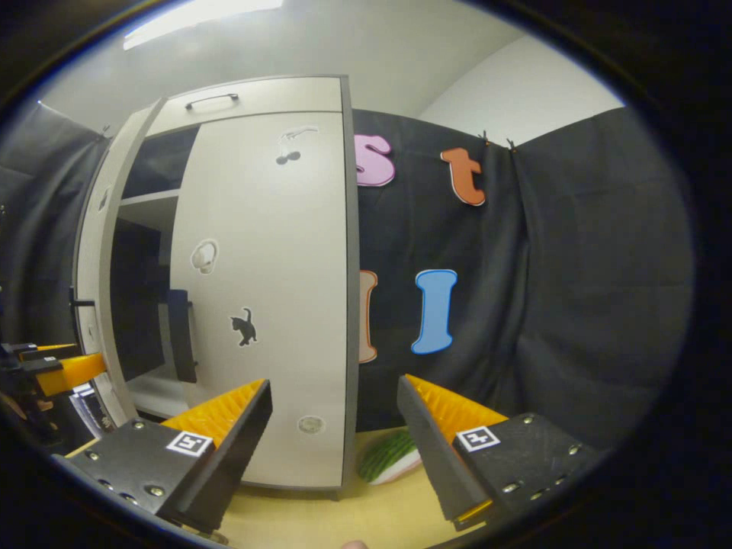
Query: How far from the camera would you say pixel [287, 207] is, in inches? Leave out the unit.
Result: 11.6
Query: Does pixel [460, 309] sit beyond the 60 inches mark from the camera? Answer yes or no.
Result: no
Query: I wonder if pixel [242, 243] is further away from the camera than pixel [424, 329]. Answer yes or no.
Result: no
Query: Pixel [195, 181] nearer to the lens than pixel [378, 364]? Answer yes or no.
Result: yes
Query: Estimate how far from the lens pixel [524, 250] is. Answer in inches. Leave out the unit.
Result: 30.0
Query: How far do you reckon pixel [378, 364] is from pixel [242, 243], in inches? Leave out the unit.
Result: 23.4
